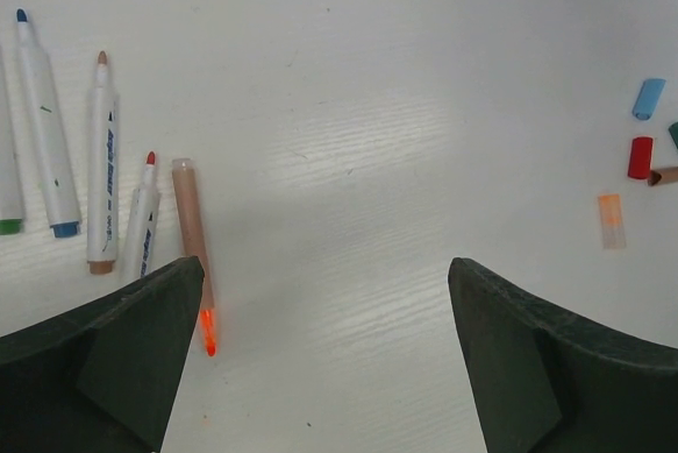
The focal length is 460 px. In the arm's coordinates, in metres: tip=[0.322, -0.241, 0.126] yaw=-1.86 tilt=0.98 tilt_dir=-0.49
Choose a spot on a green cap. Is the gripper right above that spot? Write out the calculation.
Green cap: at (5, 226)
Where the gripper would land: (274, 257)
Error right in the image: about -0.130 m
Error up in the image: about 0.017 m
Image right, in the arm's axes = (cos(yaw), sin(yaw)) = (cos(-1.86), sin(-1.86)) = (-0.285, -0.958)
Image up, in the arm's axes = (-sin(yaw), cos(yaw)) = (0.958, -0.285)
Move = error right * image right + error up * image up = -0.130 * (-0.285, -0.958) + 0.017 * (0.958, -0.285) = (0.053, 0.120) m
Goal = tip + move = (0.322, -0.241) + (0.053, 0.120) = (0.375, -0.121) m
Length of the move = sqrt(0.053^2 + 0.120^2) = 0.131 m
Lined up (within 0.02 m)? 0.131 >= 0.02, so no
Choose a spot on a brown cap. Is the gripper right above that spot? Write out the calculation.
Brown cap: at (98, 268)
Where the gripper would land: (274, 257)
Error right in the image: about -0.090 m
Error up in the image: about -0.004 m
Image right, in the arm's axes = (cos(yaw), sin(yaw)) = (cos(-1.86), sin(-1.86)) = (-0.285, -0.958)
Image up, in the arm's axes = (-sin(yaw), cos(yaw)) = (0.958, -0.285)
Move = error right * image right + error up * image up = -0.090 * (-0.285, -0.958) + (-0.004) * (0.958, -0.285) = (0.022, 0.087) m
Goal = tip + move = (0.322, -0.241) + (0.022, 0.087) = (0.344, -0.154) m
Length of the move = sqrt(0.022^2 + 0.087^2) = 0.090 m
Lined up (within 0.02 m)? 0.090 >= 0.02, so no
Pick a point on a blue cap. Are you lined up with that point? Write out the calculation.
Blue cap: at (64, 229)
Where the gripper would land: (274, 257)
Error right in the image: about -0.105 m
Error up in the image: about 0.015 m
Image right, in the arm's axes = (cos(yaw), sin(yaw)) = (cos(-1.86), sin(-1.86)) = (-0.285, -0.958)
Image up, in the arm's axes = (-sin(yaw), cos(yaw)) = (0.958, -0.285)
Move = error right * image right + error up * image up = -0.105 * (-0.285, -0.958) + 0.015 * (0.958, -0.285) = (0.044, 0.096) m
Goal = tip + move = (0.322, -0.241) + (0.044, 0.096) = (0.366, -0.145) m
Length of the move = sqrt(0.044^2 + 0.096^2) = 0.106 m
Lined up (within 0.02 m)? 0.106 >= 0.02, so no
